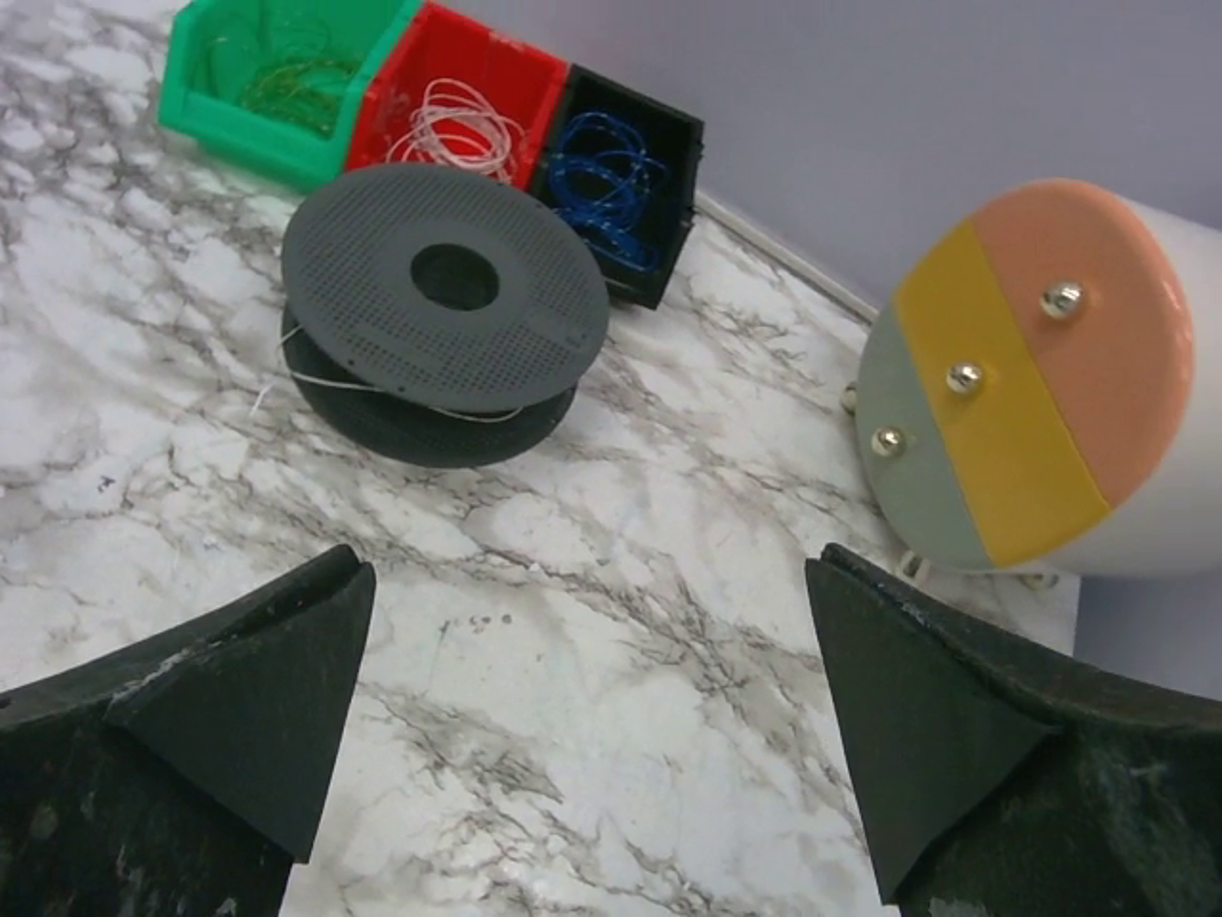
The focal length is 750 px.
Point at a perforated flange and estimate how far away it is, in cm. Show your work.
Pixel: (434, 277)
Edges: (284, 244), (605, 332)
Apparent size = √((605 - 284)² + (332 - 244)²) = 333 px
Actual size ≈ 19.4 cm
Depth = focal length · actual size / apparent size = 750 · 19.4 / 333 = 43.7 cm
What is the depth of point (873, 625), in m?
0.111
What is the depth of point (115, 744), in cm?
7.4
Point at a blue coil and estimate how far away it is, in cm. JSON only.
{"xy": [604, 182], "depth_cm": 65.0}
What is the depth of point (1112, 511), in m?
0.386
